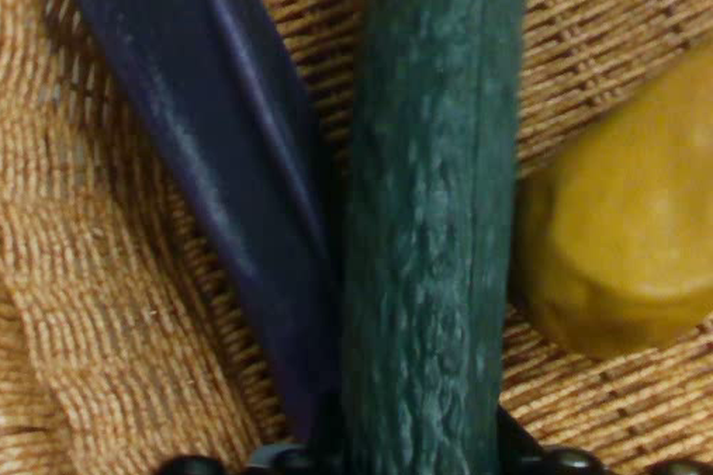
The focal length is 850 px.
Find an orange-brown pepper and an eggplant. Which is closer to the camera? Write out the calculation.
Orange-brown pepper: pixel (629, 225), depth ≈ 17.6 cm
Eggplant: pixel (220, 153), depth ≈ 19.6 cm
Depths: 17.6 < 19.6
Closer: orange-brown pepper
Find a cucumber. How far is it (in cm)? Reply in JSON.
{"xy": [431, 253], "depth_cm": 14.6}
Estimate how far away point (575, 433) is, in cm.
22.4
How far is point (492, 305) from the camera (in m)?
0.150
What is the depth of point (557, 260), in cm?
18.0
